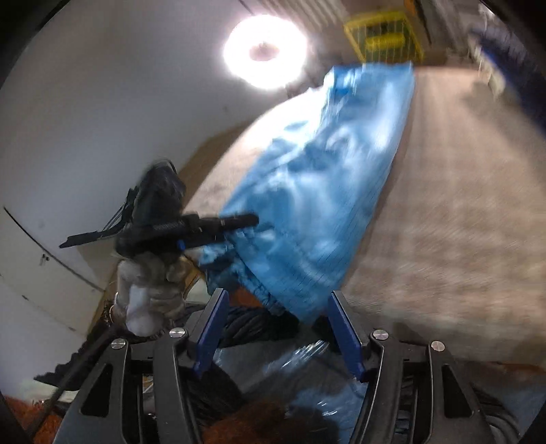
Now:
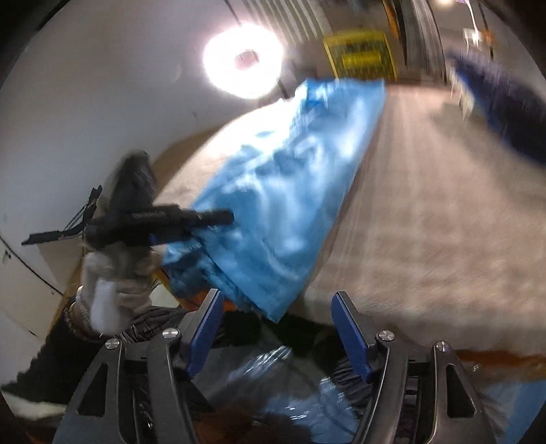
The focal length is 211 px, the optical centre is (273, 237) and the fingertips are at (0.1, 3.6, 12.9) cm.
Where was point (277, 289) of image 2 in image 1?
[309, 295]
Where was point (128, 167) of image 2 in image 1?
[150, 180]
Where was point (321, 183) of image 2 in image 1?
[355, 177]
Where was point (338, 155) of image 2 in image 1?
[371, 145]
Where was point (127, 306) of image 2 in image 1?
[159, 311]
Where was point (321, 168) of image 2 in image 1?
[354, 160]
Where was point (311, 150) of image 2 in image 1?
[343, 141]
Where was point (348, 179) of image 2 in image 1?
[383, 173]
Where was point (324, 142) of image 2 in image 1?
[356, 132]
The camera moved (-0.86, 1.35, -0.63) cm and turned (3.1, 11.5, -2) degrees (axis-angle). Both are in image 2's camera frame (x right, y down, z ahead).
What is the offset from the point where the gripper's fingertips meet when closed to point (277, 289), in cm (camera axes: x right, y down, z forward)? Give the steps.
In image 1: (309, 295)
Lens distortion: small
Corrected for the turn = (309, 295) rotated by (-3.1, -11.5, 2) degrees = (264, 307)
Shift in y = 307 − 289 = 18 px
Pixels from centre = 307 − 237 = 70 px
Depth = (focal length × move down − pixels from centre × move ahead) ÷ shift = (211 × 1.35 − 70 × (-0.63)) ÷ 18 = (284.85 − (-44.1)) ÷ 18 = 328.95 ÷ 18 = 18.3 cm
Right of the camera ≈ 0.3 cm
Down from the camera ≈ 4.7 cm
Offset = (right, down, depth) − fingertips = (0.3, 4.7, 18.3) − (0.1, 3.6, 12.9) = (0.2, 1.1, 5.4) cm
Would closing now pinch that exact spot? no
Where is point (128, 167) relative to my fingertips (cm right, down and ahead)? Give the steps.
In image 1: (150, 180)
Lens distortion: too large to triangulate
Depth ≈ 13.2 cm
Right of the camera ≈ -11.7 cm
Down from the camera ≈ -5.5 cm
Offset = (right, down, depth) − fingertips = (-11.7, -5.5, 13.2) − (0.1, 3.6, 12.9) = (-11.8, -9.1, 0.3) cm
Would closing now pinch that exact spot? no
